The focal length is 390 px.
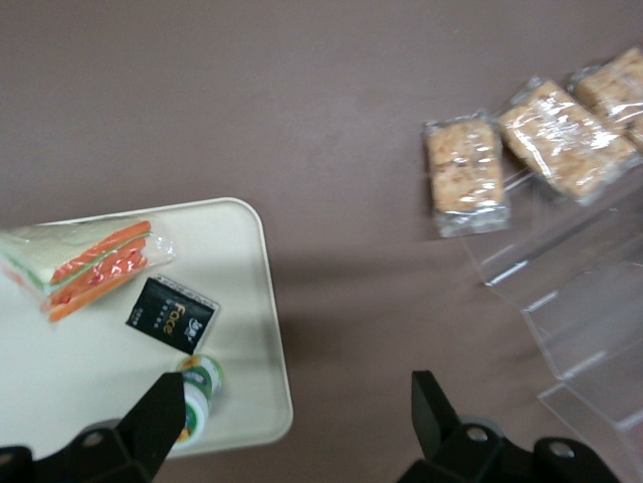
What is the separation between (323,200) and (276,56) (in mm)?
148

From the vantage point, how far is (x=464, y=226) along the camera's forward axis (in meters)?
0.361

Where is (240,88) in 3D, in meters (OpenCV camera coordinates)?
(-0.084, -0.152, 0.381)

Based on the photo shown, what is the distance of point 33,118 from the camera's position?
0.378 metres

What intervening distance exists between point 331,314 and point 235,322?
101 millimetres

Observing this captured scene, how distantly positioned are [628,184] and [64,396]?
640 millimetres

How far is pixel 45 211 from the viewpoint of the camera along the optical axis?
0.388m

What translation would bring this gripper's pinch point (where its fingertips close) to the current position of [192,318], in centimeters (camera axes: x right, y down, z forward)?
(-12.1, 2.1, 22.2)

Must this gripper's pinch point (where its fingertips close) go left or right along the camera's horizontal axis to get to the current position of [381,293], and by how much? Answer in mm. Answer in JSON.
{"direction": "right", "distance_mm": 68}

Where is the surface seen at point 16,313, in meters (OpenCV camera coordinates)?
(-0.322, 0.074, 0.399)

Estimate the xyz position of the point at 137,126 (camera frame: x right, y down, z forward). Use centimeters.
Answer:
(-18.8, -11.5, 38.2)

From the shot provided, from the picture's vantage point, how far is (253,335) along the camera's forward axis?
0.410m

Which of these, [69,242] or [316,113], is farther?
[316,113]

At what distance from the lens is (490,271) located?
412mm

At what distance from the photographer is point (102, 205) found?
0.390 m

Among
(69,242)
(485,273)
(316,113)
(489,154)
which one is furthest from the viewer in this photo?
(485,273)

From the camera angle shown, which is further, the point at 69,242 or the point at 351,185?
the point at 351,185

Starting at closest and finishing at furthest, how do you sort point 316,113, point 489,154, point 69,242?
point 69,242
point 489,154
point 316,113

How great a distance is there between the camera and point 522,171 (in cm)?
39.6

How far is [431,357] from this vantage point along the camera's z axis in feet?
1.387

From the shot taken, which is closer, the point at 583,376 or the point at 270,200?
the point at 270,200

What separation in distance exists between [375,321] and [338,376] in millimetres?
74

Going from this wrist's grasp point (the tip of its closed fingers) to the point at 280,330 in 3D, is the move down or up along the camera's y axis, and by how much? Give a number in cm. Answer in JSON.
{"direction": "down", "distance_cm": 4.1}

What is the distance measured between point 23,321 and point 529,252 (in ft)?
1.763

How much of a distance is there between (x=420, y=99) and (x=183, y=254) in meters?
0.288

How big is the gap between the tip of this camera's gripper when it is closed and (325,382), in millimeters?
285

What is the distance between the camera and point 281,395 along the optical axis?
0.419 m
